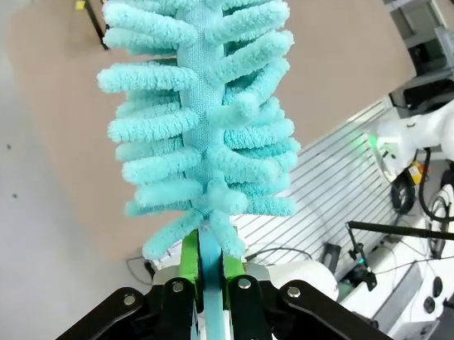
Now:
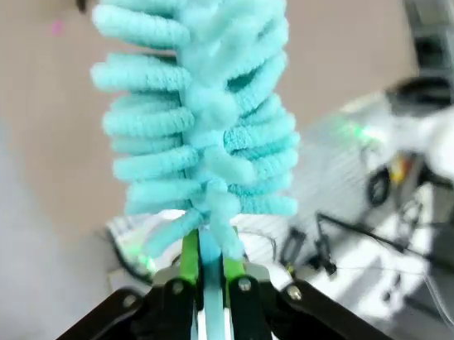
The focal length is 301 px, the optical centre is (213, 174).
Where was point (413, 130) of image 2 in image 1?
[424, 123]
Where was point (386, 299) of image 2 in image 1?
[430, 307]
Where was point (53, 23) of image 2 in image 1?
[79, 60]
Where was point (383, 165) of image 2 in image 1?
[404, 170]
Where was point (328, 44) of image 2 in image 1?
[329, 58]
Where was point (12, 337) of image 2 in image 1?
out of view
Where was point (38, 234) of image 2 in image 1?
[72, 285]
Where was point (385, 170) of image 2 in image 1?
[407, 175]
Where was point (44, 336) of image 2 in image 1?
out of view
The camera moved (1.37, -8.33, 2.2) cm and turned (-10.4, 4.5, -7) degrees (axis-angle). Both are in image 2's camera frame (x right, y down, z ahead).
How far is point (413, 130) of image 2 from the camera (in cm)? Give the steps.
Same point in image 1: (424, 123)
Lens distortion: too large to triangulate
Estimated depth ≈ 80.4 cm
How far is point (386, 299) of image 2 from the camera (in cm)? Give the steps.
Same point in image 1: (430, 307)
Lens distortion: too large to triangulate
Estimated depth ≈ 114.8 cm
